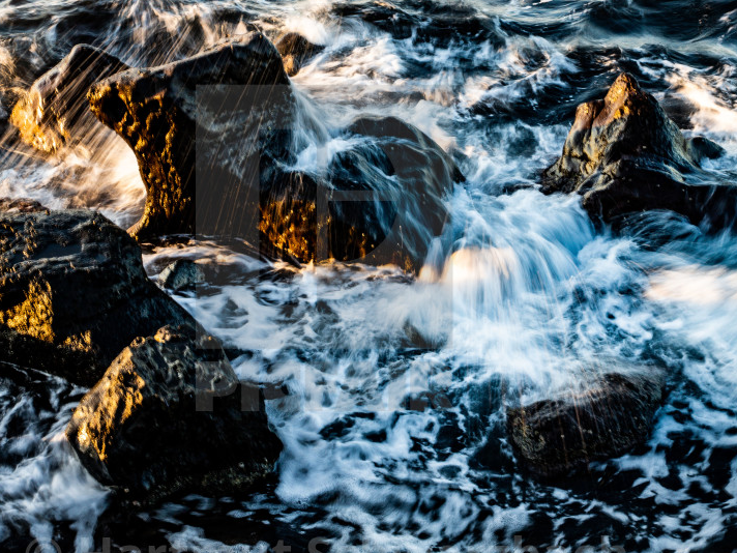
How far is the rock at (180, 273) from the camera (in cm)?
432.8
